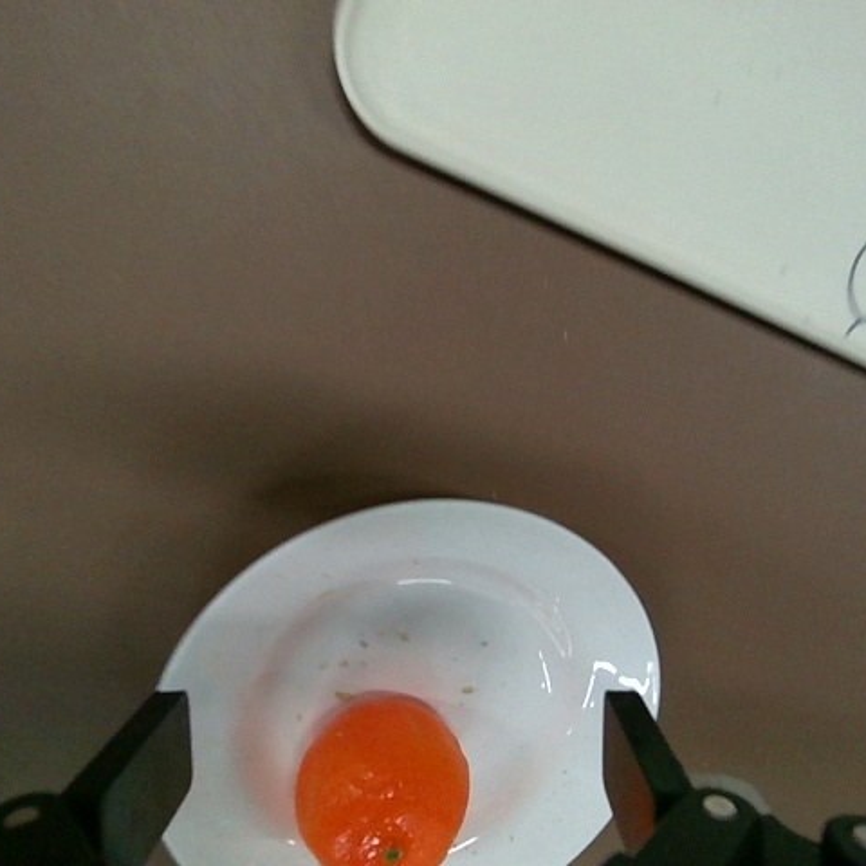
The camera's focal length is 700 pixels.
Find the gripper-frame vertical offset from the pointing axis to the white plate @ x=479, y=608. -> 30 mm down
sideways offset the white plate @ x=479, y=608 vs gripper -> 27 mm right
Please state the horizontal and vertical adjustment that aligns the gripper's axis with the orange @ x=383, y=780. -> 14 mm left / 85 mm down
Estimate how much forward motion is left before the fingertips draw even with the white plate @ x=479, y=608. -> about 157 mm
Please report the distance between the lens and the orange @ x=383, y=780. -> about 280 mm
